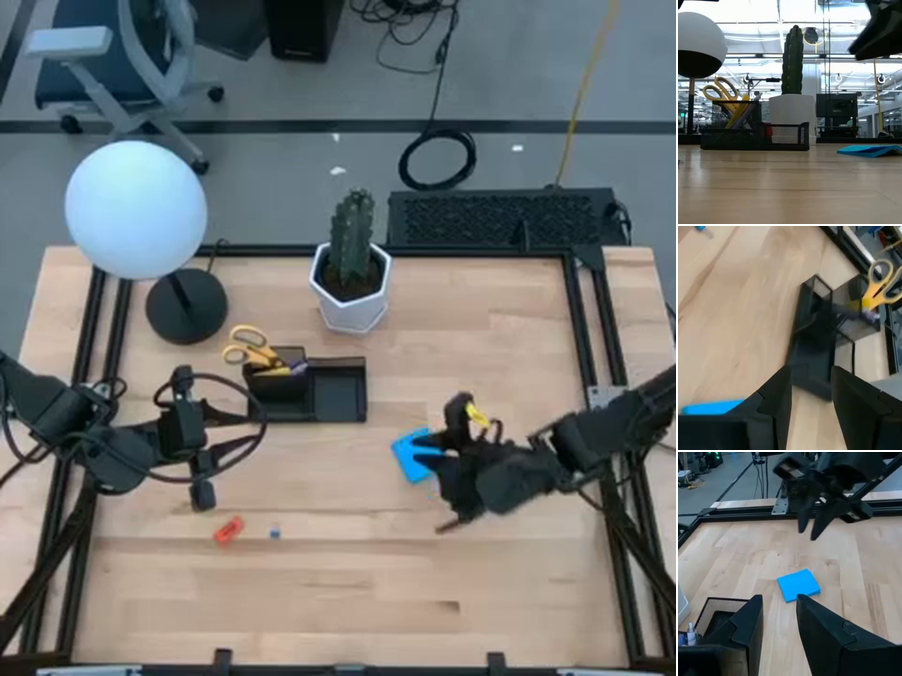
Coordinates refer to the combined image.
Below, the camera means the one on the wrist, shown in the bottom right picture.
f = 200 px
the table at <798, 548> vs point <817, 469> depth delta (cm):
23.7
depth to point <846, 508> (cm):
35.0
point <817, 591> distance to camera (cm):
43.4
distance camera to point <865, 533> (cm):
59.4
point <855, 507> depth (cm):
36.9
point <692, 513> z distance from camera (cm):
287.9
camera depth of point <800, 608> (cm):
9.8
